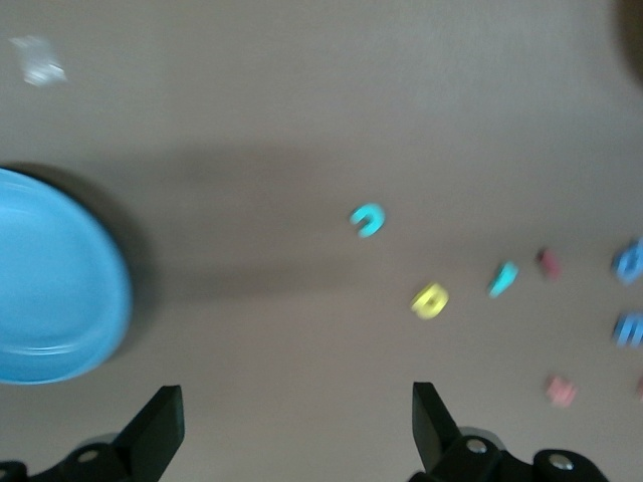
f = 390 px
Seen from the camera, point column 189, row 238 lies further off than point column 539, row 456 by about 24.4 centimetres.
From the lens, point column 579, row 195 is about 34.3 centimetres away.
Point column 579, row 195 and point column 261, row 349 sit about 32.6 centimetres from each other.
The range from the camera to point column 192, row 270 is 35.3 centimetres.
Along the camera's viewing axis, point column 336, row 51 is 29.8 centimetres out.
